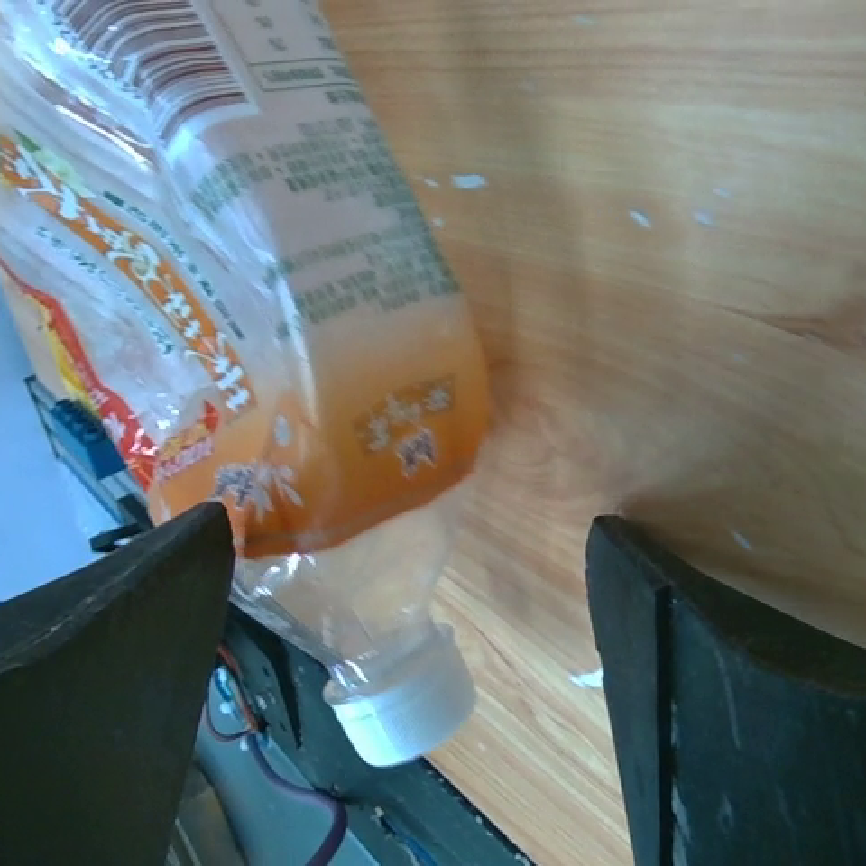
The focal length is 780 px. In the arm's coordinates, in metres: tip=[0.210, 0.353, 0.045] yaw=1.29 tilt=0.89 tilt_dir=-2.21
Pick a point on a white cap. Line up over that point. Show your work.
White cap: at (399, 717)
Where the gripper would land: (406, 522)
Offset right in the picture ≈ 0.012 m
Offset up in the picture ≈ -0.037 m
Picture right, in the arm's axes = (cos(yaw), sin(yaw)) = (cos(1.29), sin(1.29)) = (0.277, 0.961)
Picture up, in the arm's axes = (-sin(yaw), cos(yaw)) = (-0.961, 0.277)
Move = offset right × picture right + offset up × picture up = 0.012 × (0.277, 0.961) + (-0.037) × (-0.961, 0.277) = (0.039, 0.001) m
New position = tip + move = (0.210, 0.353) + (0.039, 0.001) = (0.249, 0.354) m
Distance to move = √(0.039² + 0.001²) = 0.039 m
Already lined up (within 0.02 m)? 0.039 ≥ 0.02, so no
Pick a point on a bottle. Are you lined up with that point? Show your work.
Bottle: at (139, 134)
Where the gripper would land: (406, 522)
Offset right in the picture ≈ -0.036 m
Offset up in the picture ≈ 0.070 m
Picture right, in the arm's axes = (cos(yaw), sin(yaw)) = (cos(1.29), sin(1.29)) = (0.277, 0.961)
Picture up, in the arm's axes = (-sin(yaw), cos(yaw)) = (-0.961, 0.277)
Move = offset right × picture right + offset up × picture up = -0.036 × (0.277, 0.961) + 0.070 × (-0.961, 0.277) = (-0.077, -0.015) m
New position = tip + move = (0.210, 0.353) + (-0.077, -0.015) = (0.133, 0.338) m
Distance to move = √((-0.077)² + (-0.015)²) = 0.078 m
Lined up (within 0.02 m)? 0.078 ≥ 0.02, so no
